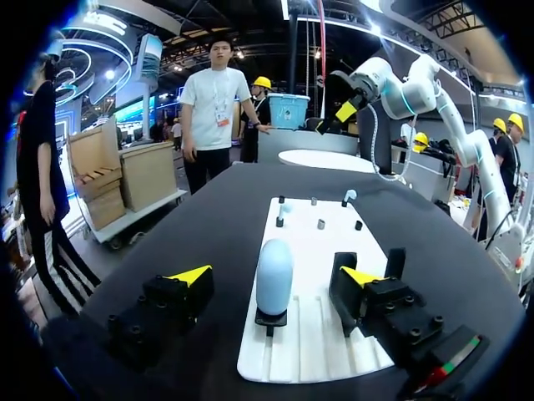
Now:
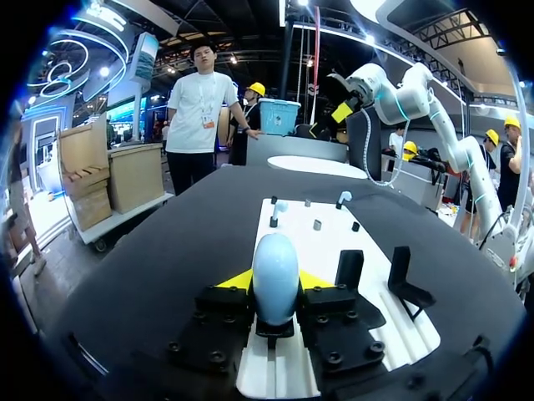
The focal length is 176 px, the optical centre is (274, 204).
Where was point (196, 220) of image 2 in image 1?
[208, 221]
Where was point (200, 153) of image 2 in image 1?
[214, 149]
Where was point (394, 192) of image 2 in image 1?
[402, 187]
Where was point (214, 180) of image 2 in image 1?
[225, 180]
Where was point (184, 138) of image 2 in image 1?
[198, 135]
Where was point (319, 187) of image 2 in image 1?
[328, 184]
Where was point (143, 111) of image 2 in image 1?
[153, 110]
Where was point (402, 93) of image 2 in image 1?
[408, 87]
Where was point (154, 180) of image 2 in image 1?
[167, 178]
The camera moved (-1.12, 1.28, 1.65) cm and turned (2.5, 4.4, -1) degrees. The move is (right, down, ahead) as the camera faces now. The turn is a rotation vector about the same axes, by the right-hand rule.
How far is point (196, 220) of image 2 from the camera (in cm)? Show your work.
In image 1: (208, 221)
Lens distortion: too large to triangulate
Depth ≈ 24.1 cm
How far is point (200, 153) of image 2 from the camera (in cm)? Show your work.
In image 1: (214, 149)
Lens distortion: too large to triangulate
Depth ≈ 105.0 cm
